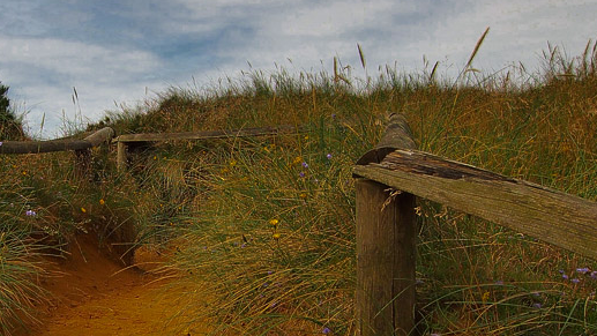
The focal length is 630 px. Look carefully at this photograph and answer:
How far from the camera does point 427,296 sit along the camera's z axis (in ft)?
10.5

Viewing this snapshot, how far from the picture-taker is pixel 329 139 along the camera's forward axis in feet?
15.9

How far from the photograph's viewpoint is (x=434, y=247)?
348 centimetres

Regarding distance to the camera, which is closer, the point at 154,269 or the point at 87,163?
the point at 154,269

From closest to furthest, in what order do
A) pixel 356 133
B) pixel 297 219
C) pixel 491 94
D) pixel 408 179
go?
pixel 408 179 < pixel 297 219 < pixel 356 133 < pixel 491 94

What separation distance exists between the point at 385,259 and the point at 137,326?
7.61 ft

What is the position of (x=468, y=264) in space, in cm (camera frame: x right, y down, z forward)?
(80, 49, 332)

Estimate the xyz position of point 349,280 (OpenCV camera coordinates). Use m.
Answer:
(0.24, 0.58, 3.32)

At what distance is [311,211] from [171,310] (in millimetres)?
1500

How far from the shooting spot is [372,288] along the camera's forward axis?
2.86 m

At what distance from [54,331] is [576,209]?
11.0 feet

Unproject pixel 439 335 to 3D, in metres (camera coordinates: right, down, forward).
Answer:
(0.58, 0.72, 2.82)

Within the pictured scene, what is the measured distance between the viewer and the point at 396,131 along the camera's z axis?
3526 mm

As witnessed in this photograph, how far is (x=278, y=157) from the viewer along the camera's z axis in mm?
4534

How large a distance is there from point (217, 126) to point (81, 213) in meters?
4.73

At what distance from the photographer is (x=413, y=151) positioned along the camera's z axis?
9.61 ft

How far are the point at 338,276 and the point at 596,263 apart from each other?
115 cm

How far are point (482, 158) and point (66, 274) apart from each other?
133 inches

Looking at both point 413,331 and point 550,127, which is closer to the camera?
point 413,331

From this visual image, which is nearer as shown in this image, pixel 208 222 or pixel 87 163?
pixel 208 222

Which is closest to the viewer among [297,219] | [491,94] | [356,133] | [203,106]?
[297,219]

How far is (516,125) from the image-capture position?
503cm

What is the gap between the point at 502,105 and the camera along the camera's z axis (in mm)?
6091
